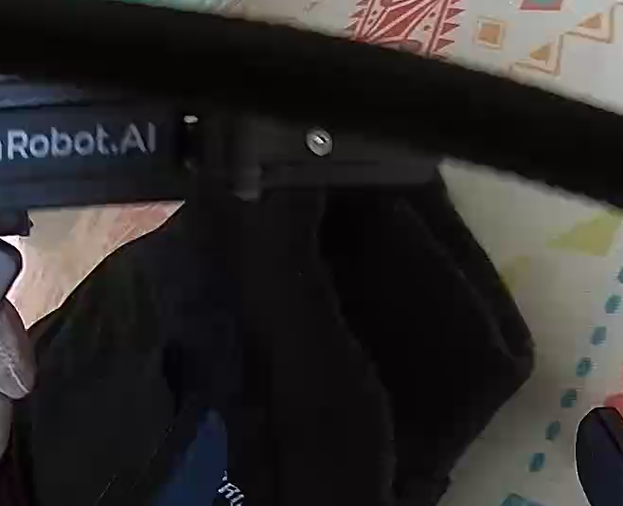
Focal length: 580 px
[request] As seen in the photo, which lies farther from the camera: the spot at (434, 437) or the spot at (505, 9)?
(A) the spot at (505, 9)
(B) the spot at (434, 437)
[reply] (A)
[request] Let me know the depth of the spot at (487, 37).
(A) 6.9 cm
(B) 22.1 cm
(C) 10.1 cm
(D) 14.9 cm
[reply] (B)
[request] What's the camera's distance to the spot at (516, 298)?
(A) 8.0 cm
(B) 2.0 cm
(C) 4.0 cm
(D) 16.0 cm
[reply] (D)
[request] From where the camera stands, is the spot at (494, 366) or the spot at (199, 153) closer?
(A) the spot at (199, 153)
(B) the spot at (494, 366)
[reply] (A)
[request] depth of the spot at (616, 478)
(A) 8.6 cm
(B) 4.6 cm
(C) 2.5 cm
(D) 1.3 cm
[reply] (A)
